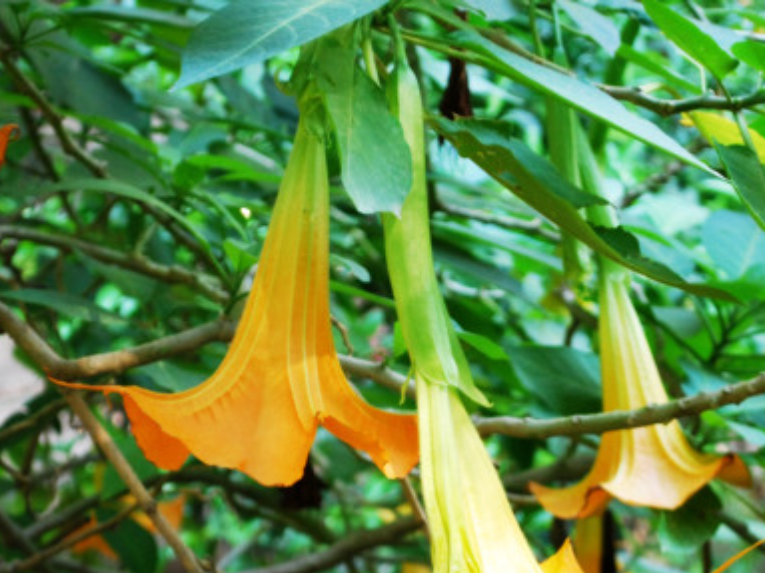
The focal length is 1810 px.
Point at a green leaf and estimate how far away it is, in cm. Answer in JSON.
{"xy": [556, 198], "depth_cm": 79.7}
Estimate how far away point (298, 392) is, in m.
0.814
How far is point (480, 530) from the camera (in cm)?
80.9
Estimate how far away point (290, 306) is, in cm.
82.8
